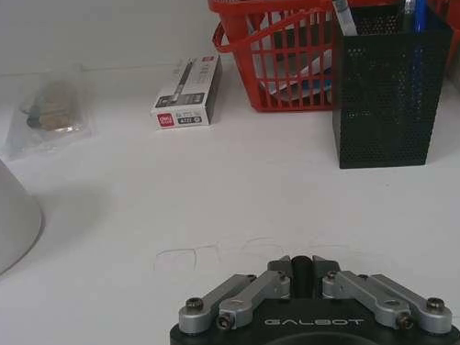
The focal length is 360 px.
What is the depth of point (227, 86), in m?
0.45
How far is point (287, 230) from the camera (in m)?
0.26
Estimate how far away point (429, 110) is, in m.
0.27
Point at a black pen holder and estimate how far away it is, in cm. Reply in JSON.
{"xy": [389, 70], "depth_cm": 24.6}
